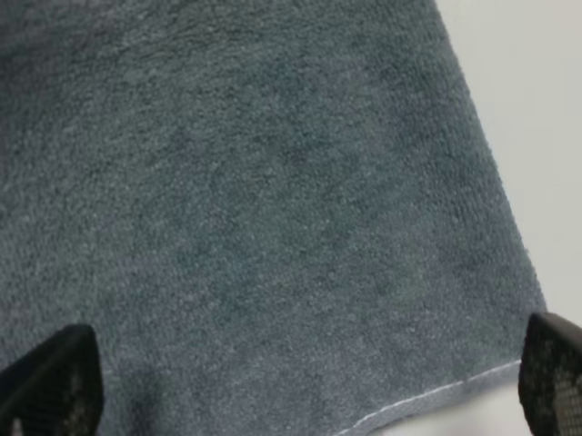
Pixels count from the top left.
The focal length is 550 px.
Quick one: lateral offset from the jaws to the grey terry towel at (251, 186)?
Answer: left 0.5 inches
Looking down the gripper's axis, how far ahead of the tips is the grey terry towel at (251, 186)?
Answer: ~2.4 inches
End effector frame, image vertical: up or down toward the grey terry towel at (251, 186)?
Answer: up
